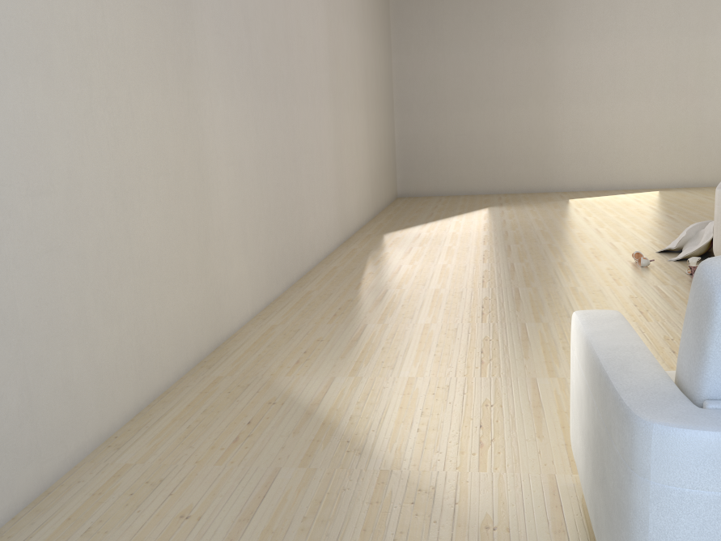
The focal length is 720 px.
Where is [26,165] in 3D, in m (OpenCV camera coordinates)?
(-1.06, -0.33, 2.30)

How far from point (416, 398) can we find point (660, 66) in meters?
9.46

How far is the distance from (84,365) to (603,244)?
4.95 meters

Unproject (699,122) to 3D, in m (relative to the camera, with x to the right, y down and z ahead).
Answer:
(5.09, -2.22, 10.68)

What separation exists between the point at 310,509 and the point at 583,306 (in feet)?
8.70

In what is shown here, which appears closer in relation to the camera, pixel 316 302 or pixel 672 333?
pixel 672 333

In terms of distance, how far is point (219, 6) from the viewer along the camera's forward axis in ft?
13.1

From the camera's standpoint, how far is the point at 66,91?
2.52 metres

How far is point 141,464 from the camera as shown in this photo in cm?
250

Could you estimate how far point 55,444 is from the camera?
241 centimetres

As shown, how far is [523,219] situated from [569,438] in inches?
237

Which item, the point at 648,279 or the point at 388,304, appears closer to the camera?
the point at 388,304

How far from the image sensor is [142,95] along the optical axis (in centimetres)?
308

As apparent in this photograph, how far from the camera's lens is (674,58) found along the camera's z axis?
416 inches

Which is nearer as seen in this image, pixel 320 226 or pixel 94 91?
pixel 94 91

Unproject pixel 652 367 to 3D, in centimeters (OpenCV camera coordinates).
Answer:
(63, 21, 152)

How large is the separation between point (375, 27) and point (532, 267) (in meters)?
5.37

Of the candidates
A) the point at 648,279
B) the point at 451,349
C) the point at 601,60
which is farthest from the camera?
the point at 601,60

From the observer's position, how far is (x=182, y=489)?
2306 mm

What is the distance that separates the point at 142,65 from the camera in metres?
3.08

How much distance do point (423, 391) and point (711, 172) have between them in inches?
373

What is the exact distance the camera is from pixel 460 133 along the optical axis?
11.3 metres

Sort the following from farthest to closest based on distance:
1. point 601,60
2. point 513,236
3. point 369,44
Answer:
point 601,60 > point 369,44 > point 513,236
